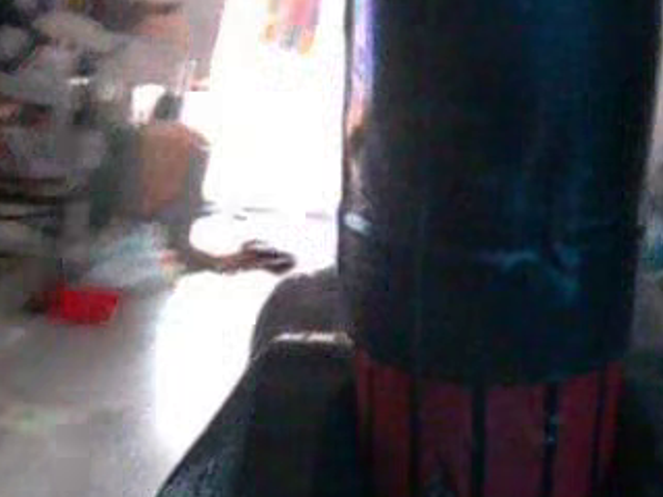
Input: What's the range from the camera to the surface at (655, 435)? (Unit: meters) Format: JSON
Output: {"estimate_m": 0.064}
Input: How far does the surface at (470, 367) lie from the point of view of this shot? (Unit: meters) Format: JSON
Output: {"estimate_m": 0.059}
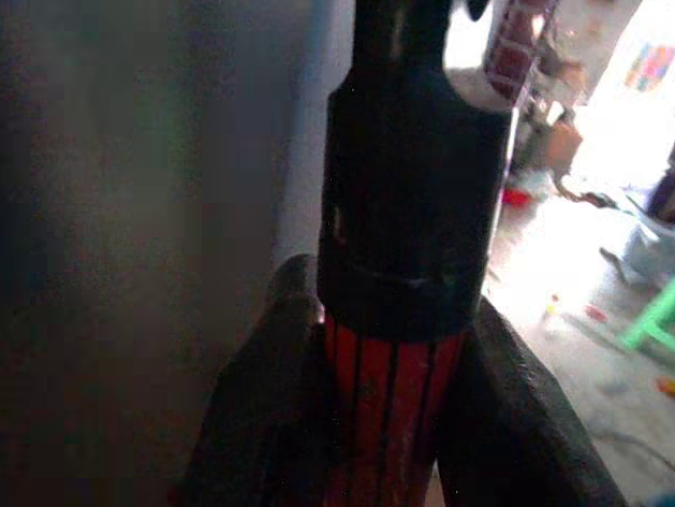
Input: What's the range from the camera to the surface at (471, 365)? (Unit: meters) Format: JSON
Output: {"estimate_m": 0.064}
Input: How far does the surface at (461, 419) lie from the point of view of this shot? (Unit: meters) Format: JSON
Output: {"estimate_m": 0.064}
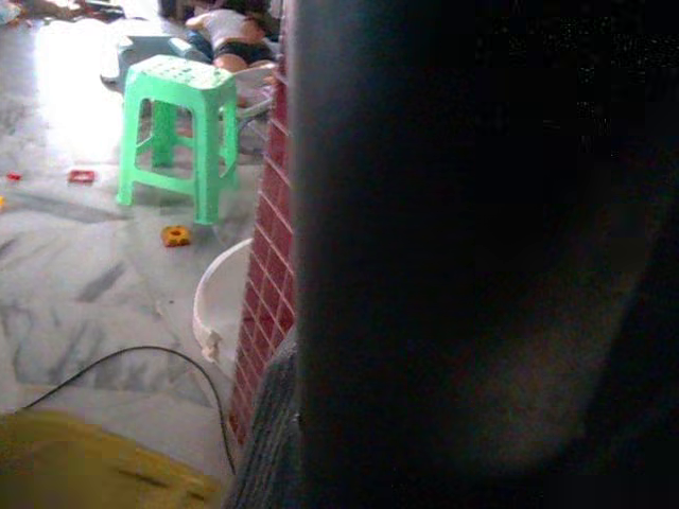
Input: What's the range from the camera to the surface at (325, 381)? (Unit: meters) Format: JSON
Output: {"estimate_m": 0.066}
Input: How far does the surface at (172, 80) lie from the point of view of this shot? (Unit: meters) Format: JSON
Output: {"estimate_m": 1.087}
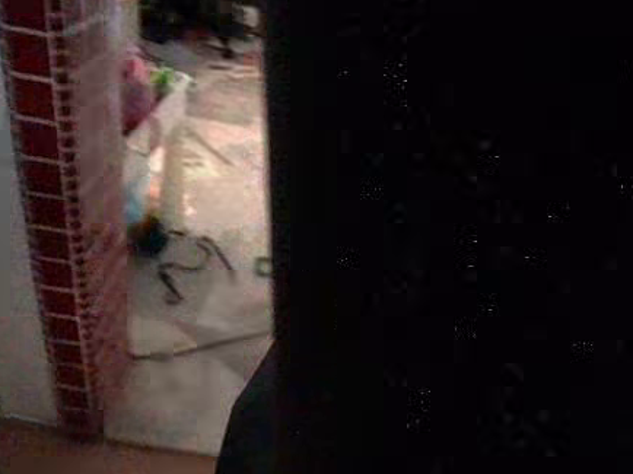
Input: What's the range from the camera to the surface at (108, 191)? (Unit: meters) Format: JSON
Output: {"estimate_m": 0.748}
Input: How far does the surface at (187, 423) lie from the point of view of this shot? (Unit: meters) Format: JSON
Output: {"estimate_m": 0.926}
